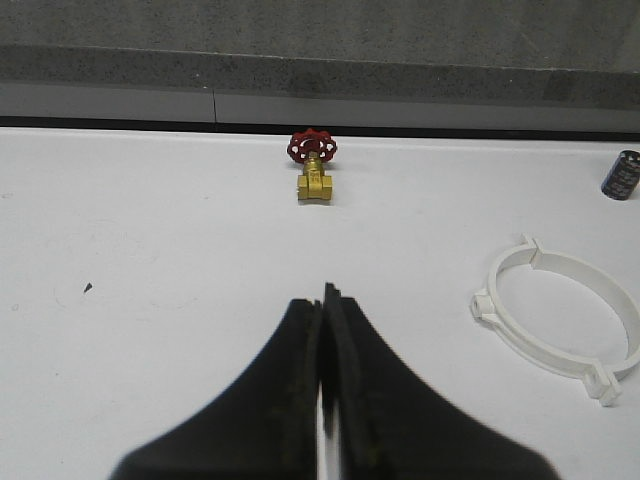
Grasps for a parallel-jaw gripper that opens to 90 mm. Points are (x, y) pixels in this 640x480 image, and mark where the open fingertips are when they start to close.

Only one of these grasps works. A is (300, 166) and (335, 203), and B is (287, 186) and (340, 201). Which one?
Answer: B

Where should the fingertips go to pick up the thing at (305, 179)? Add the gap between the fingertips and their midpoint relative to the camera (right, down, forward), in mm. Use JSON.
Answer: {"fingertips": [[293, 170], [332, 171]], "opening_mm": 42, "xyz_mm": [-8, -48, 508]}

